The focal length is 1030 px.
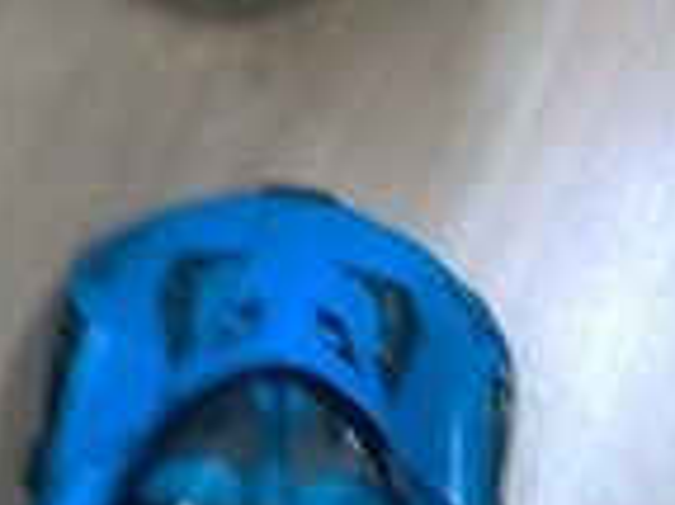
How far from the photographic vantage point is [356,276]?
153mm

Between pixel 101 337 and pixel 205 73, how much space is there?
0.062 metres

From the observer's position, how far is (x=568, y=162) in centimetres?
19.0

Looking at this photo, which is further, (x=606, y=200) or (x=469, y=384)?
(x=606, y=200)

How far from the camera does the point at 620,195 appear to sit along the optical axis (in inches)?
7.46

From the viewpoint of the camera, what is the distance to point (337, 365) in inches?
5.72

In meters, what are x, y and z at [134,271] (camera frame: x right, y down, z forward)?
(-0.030, 0.003, 0.147)

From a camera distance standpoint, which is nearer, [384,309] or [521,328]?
[384,309]

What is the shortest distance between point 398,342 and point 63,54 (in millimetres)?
81

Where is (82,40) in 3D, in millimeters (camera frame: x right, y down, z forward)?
(-46, -38, 181)

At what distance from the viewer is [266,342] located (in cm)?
14.5

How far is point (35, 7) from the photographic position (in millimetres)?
182

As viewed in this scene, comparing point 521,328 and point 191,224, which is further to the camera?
point 521,328

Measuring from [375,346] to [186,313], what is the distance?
0.027m

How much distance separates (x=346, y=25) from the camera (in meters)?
0.191

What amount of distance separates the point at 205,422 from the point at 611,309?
0.260 feet

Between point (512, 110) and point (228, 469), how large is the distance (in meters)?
0.090

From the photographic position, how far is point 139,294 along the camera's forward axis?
0.475 feet

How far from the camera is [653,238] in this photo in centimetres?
18.8

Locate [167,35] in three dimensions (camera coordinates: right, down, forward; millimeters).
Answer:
(-31, -39, 185)

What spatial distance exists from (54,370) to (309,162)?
62mm
